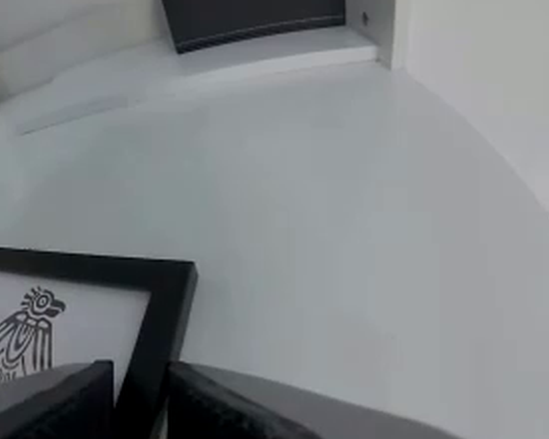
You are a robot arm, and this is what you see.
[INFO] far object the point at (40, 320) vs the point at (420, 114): point at (420, 114)
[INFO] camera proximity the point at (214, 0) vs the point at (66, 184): point at (66, 184)
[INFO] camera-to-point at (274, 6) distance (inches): 12
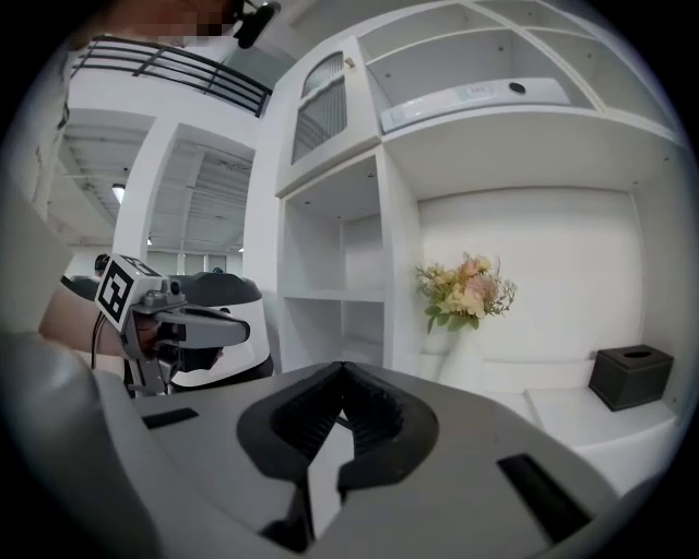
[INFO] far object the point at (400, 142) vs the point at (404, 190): point at (404, 190)
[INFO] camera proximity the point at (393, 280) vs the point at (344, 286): point at (393, 280)
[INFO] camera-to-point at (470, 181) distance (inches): 12
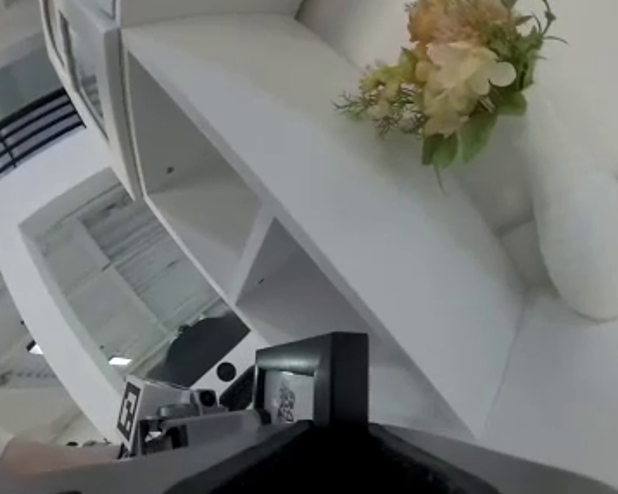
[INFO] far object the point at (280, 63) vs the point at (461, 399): point at (280, 63)
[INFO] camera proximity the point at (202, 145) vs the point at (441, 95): point at (441, 95)
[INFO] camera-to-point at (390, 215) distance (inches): 8
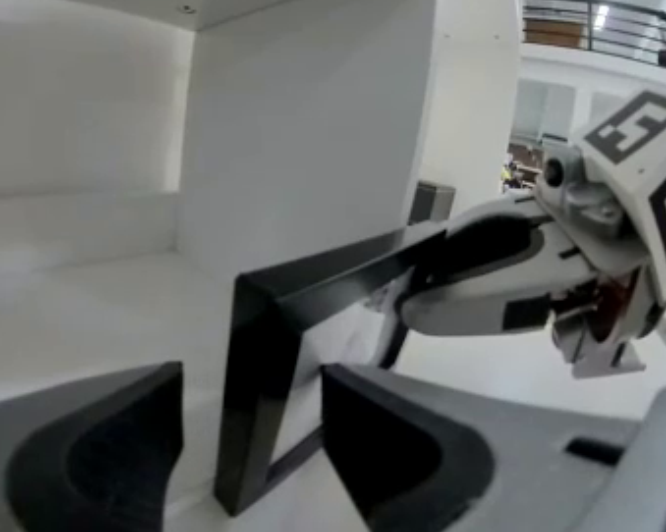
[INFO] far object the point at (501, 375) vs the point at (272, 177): point at (501, 375)
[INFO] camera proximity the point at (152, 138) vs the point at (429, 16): point at (429, 16)
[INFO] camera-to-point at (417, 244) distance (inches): 6
